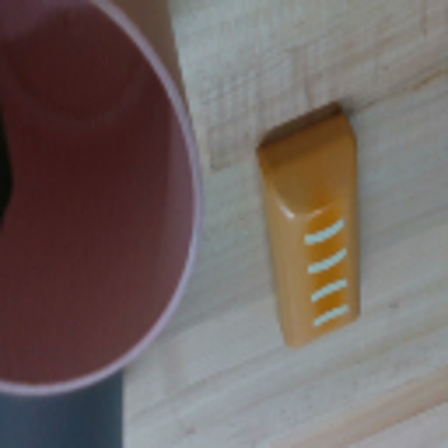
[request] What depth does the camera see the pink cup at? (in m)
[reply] 0.145 m
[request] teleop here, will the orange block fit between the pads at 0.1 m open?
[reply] Yes
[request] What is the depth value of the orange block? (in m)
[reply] 0.206 m
